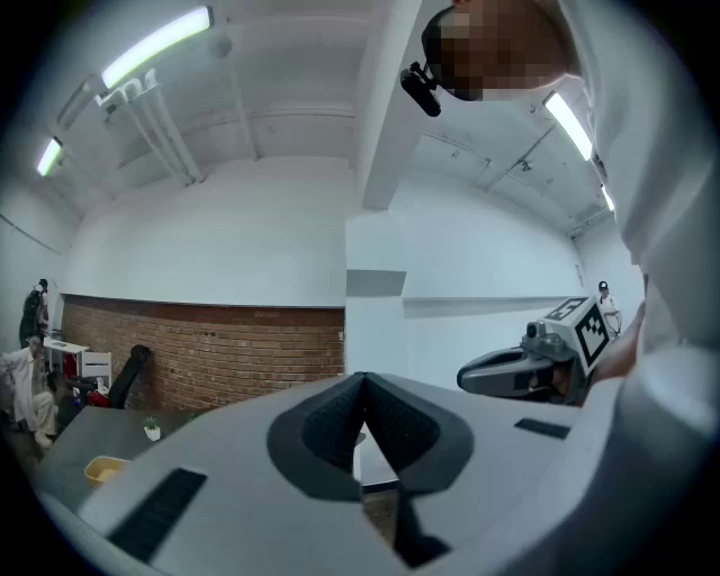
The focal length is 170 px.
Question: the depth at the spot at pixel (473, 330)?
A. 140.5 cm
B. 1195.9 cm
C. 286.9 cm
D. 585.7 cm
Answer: A

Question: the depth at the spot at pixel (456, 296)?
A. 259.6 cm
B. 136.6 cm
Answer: B

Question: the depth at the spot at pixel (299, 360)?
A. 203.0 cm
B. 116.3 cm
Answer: B

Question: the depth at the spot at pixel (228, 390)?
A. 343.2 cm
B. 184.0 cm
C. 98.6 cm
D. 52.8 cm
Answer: C

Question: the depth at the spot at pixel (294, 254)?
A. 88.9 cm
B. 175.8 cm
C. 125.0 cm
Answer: C

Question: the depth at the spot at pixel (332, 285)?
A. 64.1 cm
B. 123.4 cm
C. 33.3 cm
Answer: B

